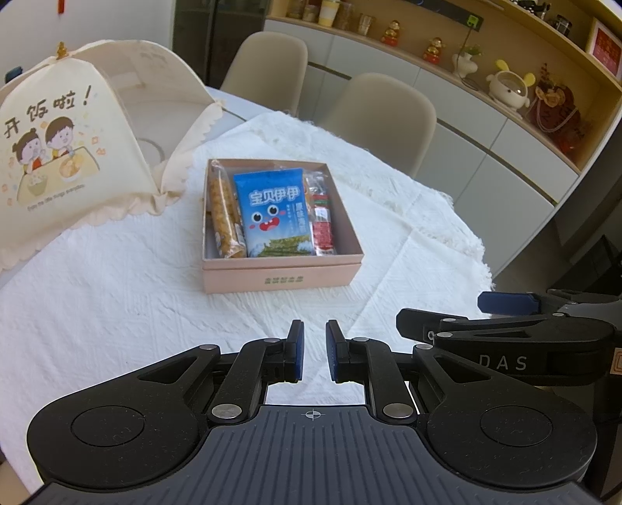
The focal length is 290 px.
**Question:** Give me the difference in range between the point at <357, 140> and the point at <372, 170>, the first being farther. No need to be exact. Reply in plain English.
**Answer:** That's about 39 cm.

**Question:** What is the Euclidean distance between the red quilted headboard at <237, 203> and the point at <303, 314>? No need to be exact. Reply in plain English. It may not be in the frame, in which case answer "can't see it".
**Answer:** can't see it

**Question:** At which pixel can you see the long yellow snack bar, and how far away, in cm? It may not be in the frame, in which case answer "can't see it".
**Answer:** <225, 212>, 37 cm

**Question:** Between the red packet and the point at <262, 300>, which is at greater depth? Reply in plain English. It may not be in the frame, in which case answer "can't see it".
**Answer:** The red packet lies farther out.

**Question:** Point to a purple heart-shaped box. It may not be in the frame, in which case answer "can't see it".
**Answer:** can't see it

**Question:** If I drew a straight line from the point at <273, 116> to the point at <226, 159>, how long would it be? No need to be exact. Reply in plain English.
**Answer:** Roughly 34 cm.

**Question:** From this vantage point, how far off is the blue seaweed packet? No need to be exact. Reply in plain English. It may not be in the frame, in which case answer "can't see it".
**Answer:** 37 cm, roughly.

